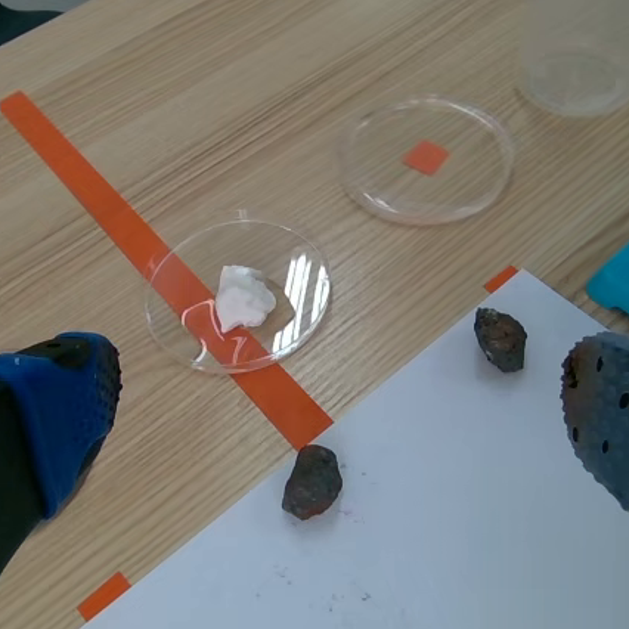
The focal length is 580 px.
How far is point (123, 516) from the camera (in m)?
0.232
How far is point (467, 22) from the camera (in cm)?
37.3
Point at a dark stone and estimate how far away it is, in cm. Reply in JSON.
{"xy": [316, 482], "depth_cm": 21.0}
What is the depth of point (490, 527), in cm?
21.4
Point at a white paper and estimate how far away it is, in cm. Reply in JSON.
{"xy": [473, 570], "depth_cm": 20.7}
